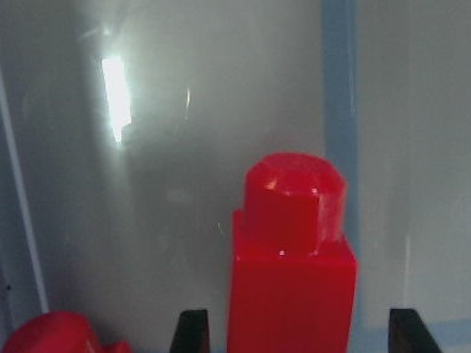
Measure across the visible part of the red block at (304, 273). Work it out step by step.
True span ≈ 3.0 cm
Opposite edges: (232, 270), (356, 276)
Span in pixels = √((356 − 232)² + (276 − 270)²) = 124 px
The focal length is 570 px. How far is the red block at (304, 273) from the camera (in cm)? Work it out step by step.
Distance from the camera = focal length × true span ÷ span in pixels = 570 × 3.0 ÷ 124 = 13.8 cm
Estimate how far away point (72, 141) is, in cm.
16.2
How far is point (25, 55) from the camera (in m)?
0.156
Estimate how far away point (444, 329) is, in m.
0.187
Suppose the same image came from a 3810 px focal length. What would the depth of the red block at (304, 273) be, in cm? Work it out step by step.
Distance from the camera = focal length × true span ÷ span in pixels = 3810 × 3.0 ÷ 124 = 92.2 cm
